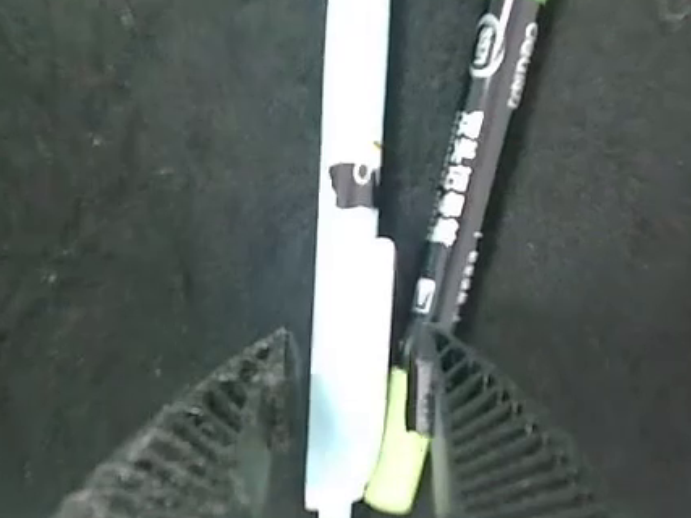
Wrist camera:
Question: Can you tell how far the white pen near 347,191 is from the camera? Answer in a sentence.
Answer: The camera sees the white pen near 347,191 at a depth of 5.3 inches.

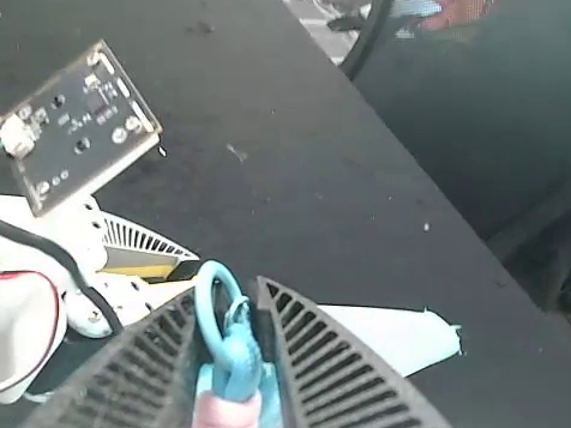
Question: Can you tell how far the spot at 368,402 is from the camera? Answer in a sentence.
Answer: The camera sees the spot at 368,402 at a depth of 3.5 inches.

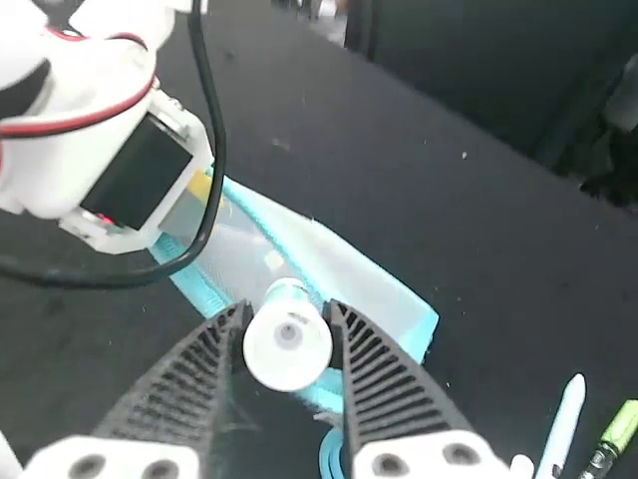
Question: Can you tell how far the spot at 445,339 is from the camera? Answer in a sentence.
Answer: The camera sees the spot at 445,339 at a depth of 12.3 inches.

